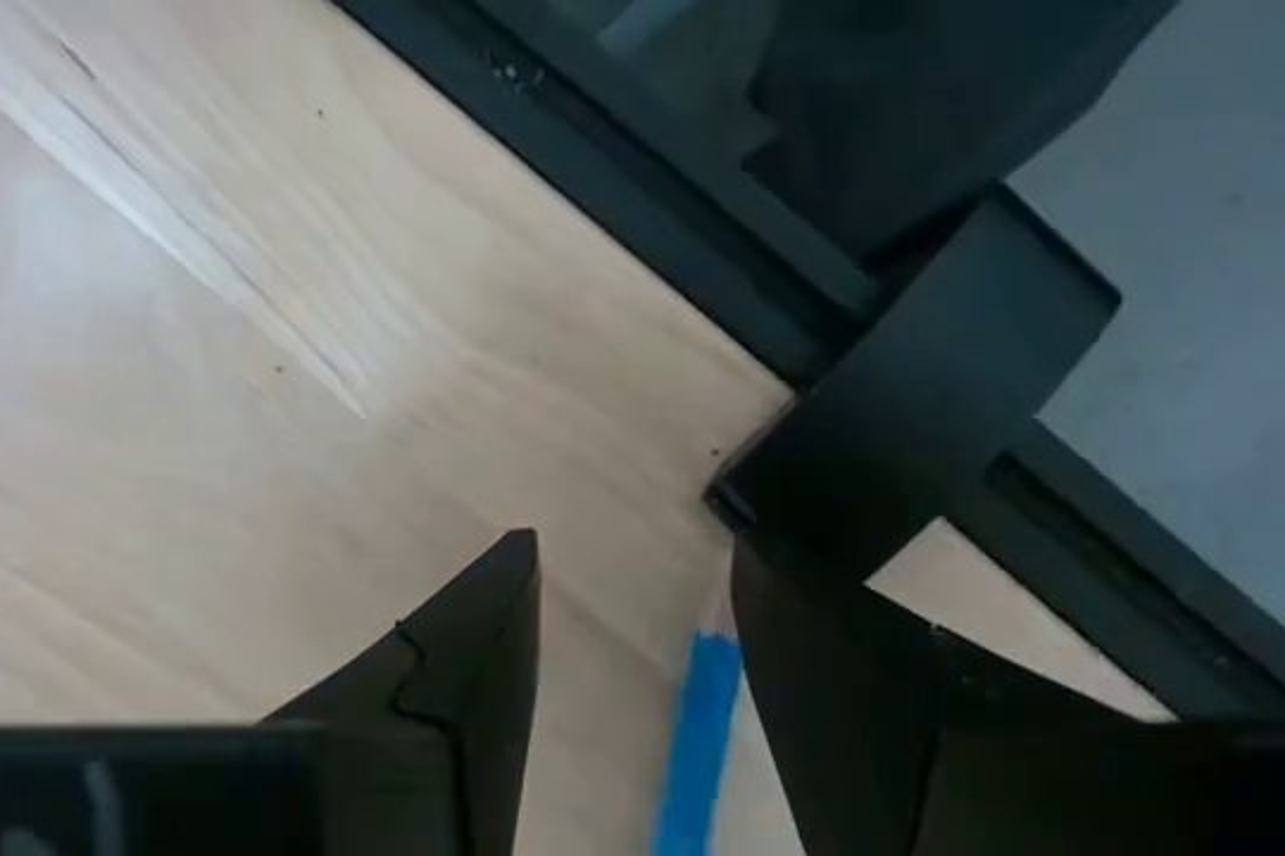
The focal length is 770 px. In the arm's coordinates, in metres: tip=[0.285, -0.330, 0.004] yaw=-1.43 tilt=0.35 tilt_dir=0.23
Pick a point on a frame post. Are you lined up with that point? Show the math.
Frame post: at (924, 407)
Where the gripper would land: (638, 553)
Gap right in the picture ≈ 0.042 m
Gap up in the picture ≈ 0.023 m
Picture right, in the arm's axes = (cos(yaw), sin(yaw)) = (cos(-1.43), sin(-1.43)) = (0.140, -0.990)
Picture up, in the arm's axes = (-sin(yaw), cos(yaw)) = (0.990, 0.140)
Move = gap right · picture right + gap up · picture up = 0.042 · (0.140, -0.990) + 0.023 · (0.990, 0.140) = (0.029, -0.038) m
Target = tip + move = (0.285, -0.330) + (0.029, -0.038) = (0.314, -0.368) m
Distance to move = √(0.029² + (-0.038)²) = 0.048 m
Lined up (within 0.02 m)? 0.048 ≥ 0.02, so no
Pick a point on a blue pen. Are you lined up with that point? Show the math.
Blue pen: at (705, 728)
Where the gripper would land: (638, 553)
Gap right in the picture ≈ 0.011 m
Gap up in the picture ≈ -0.029 m
Picture right, in the arm's axes = (cos(yaw), sin(yaw)) = (cos(-1.43), sin(-1.43)) = (0.140, -0.990)
Picture up, in the arm's axes = (-sin(yaw), cos(yaw)) = (0.990, 0.140)
Move = gap right · picture right + gap up · picture up = 0.011 · (0.140, -0.990) + (-0.029) · (0.990, 0.140) = (-0.027, -0.015) m
Target = tip + move = (0.285, -0.330) + (-0.027, -0.015) = (0.258, -0.345) m
Distance to move = √((-0.027)² + (-0.015)²) = 0.031 m
Lined up (within 0.02 m)? 0.031 ≥ 0.02, so no
